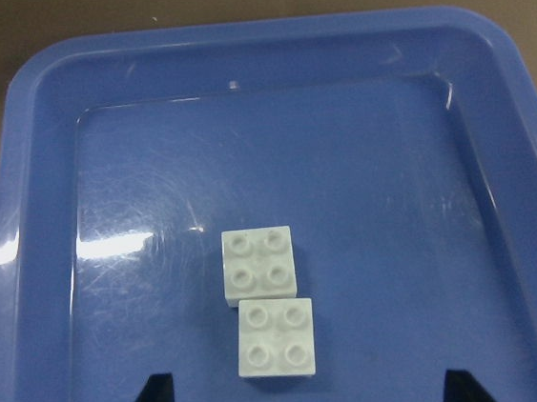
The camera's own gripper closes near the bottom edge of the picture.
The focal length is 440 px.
distance, fingertips to the blue tray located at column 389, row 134 ... 149 mm
